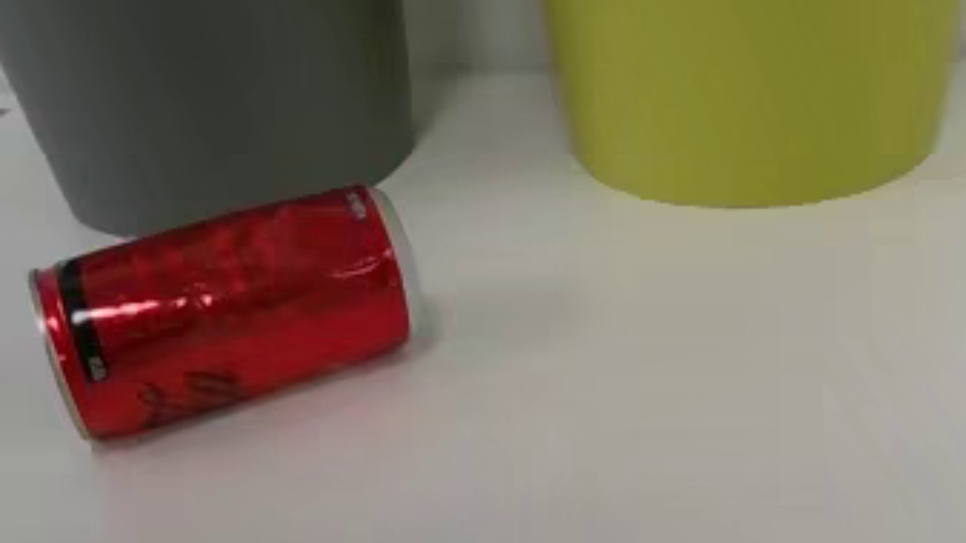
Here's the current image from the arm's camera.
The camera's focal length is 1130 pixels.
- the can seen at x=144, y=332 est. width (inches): 2.1
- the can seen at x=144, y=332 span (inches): 4.0
